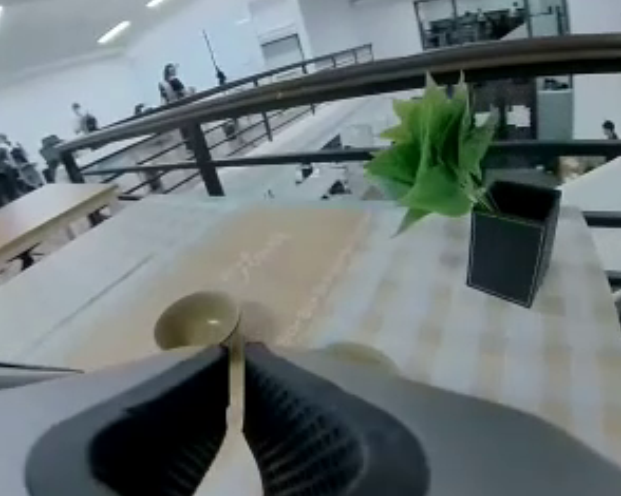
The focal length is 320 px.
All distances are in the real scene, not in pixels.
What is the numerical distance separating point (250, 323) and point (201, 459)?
36.0cm

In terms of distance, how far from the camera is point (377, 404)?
0.252 ft

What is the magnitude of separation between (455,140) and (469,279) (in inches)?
7.98

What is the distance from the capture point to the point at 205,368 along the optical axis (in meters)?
0.096

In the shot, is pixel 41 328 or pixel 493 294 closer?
pixel 493 294

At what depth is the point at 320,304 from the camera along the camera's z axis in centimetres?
45.8

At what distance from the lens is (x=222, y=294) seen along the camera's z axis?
429 mm

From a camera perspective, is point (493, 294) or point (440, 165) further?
point (493, 294)

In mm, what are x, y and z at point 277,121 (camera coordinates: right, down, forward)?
(-412, -1752, 4204)

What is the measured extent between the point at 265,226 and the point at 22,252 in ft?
3.814

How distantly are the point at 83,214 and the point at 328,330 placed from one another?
135.5cm

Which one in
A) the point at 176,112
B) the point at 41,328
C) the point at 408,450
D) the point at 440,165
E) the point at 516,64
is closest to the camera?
the point at 408,450

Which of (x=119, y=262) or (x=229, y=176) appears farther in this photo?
(x=229, y=176)

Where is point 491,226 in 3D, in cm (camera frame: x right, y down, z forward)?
(20.9, -1.9, 36.1)

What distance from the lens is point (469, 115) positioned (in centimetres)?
28.8

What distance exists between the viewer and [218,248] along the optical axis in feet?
2.083

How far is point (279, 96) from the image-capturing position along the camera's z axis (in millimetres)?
823

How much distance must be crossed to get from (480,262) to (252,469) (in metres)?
0.340

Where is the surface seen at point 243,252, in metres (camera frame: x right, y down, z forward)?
(-0.125, 0.010, 0.602)

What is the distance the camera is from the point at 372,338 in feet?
1.293

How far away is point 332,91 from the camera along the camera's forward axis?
0.757 metres

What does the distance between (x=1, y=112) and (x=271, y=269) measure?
5.705 m

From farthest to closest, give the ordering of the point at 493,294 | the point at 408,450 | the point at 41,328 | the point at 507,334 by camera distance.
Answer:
the point at 41,328
the point at 493,294
the point at 507,334
the point at 408,450
